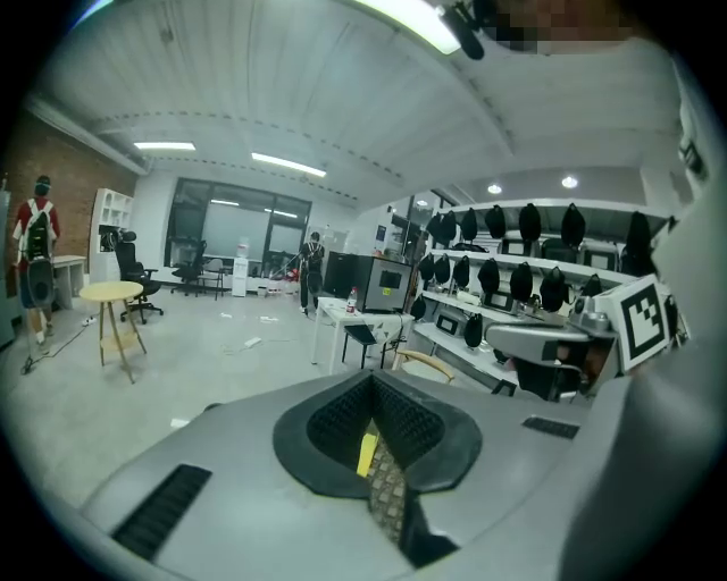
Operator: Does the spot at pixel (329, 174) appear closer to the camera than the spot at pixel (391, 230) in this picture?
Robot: yes
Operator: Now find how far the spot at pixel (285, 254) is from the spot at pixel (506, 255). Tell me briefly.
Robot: 14.2 ft
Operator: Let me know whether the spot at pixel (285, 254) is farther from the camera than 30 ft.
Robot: no
